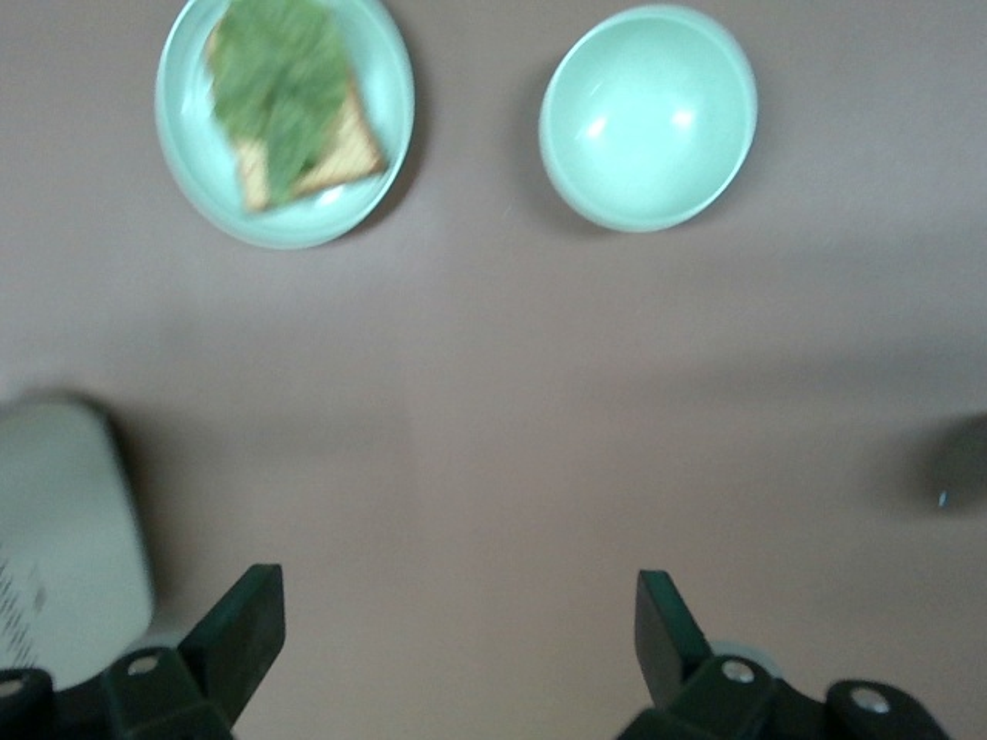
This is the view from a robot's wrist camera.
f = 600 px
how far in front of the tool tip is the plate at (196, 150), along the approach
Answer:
I'd say 31.9 centimeters.
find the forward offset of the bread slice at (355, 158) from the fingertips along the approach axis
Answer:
Roughly 29.6 centimeters ahead of the tips.
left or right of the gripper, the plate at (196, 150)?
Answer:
Left, that's it.
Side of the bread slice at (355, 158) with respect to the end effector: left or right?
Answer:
Looks like left.
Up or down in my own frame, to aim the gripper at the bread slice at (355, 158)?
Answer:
Shift up.
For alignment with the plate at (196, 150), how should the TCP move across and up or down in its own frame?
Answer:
The gripper should go 22.6 centimeters left and 21.2 centimeters up.
